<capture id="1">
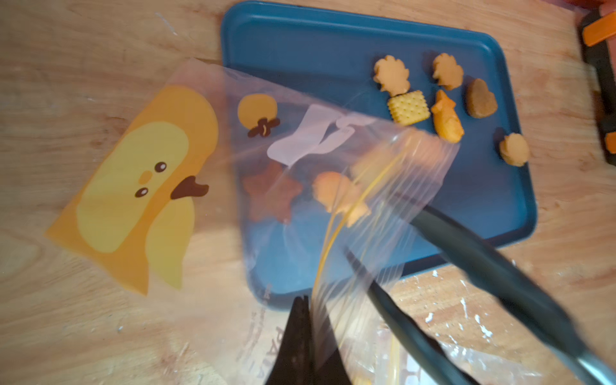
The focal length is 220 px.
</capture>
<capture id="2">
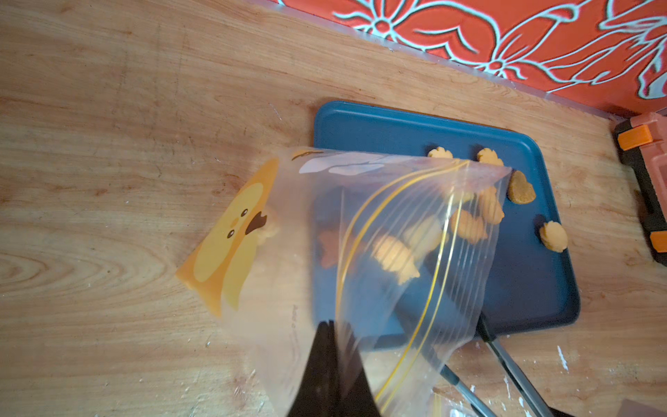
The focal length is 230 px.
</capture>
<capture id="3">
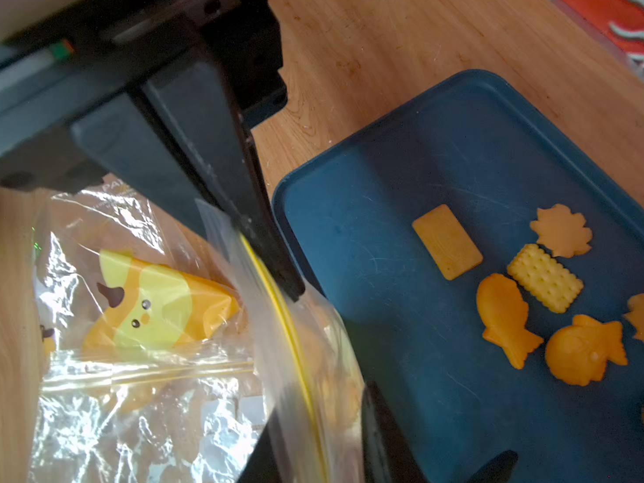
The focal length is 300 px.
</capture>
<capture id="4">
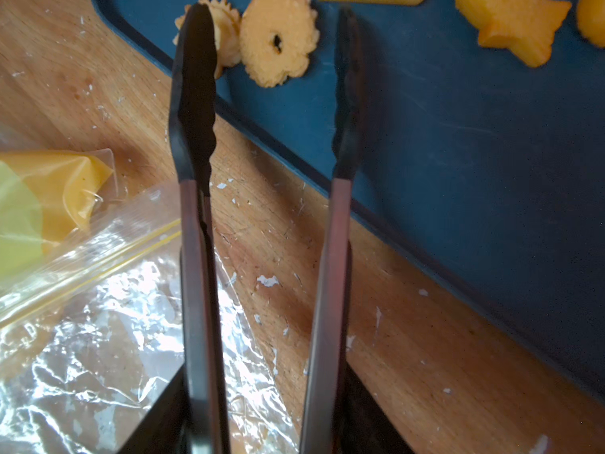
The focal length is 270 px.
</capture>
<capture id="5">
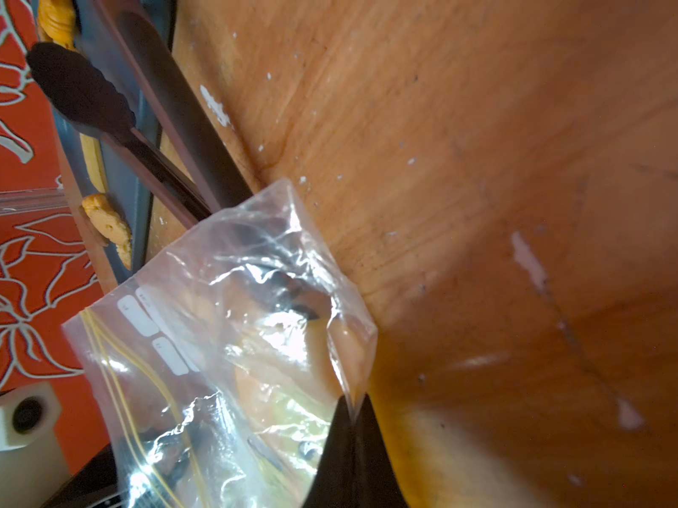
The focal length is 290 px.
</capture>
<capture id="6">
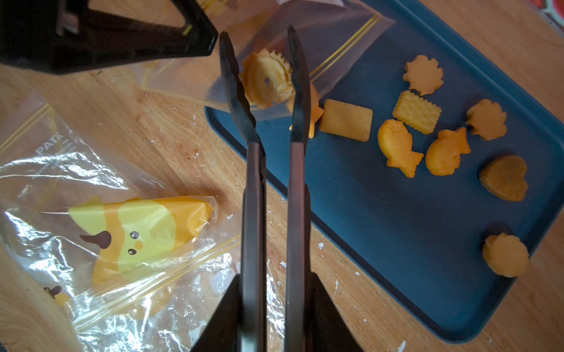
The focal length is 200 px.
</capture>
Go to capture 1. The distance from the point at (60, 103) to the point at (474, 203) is 415 millimetres.
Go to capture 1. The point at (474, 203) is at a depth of 270 millimetres.
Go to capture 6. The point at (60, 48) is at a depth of 71 millimetres.
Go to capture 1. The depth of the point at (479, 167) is 281 millimetres.
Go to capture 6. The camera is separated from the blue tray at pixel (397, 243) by 224 millimetres.
